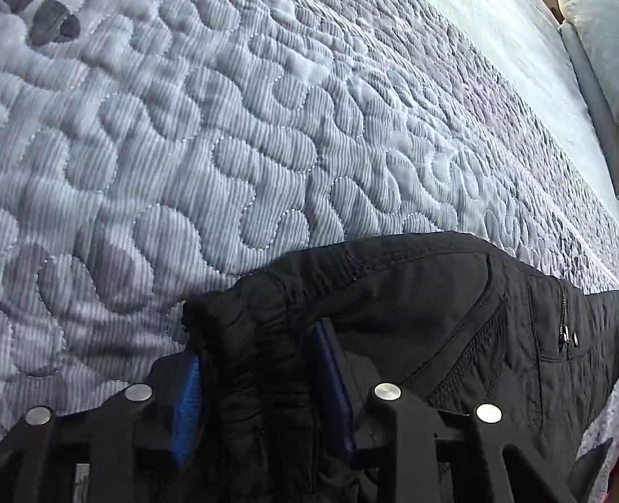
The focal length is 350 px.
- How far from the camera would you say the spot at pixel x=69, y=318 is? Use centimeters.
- Around 8.7 cm.
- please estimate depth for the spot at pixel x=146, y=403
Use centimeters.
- It's roughly 6.9 cm from the lens.
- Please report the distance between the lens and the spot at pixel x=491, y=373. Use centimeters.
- About 17.9 cm.
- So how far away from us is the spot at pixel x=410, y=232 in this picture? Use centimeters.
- Estimated at 17.4 cm.
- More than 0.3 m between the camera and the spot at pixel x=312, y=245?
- no
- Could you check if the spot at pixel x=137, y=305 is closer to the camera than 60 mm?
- no
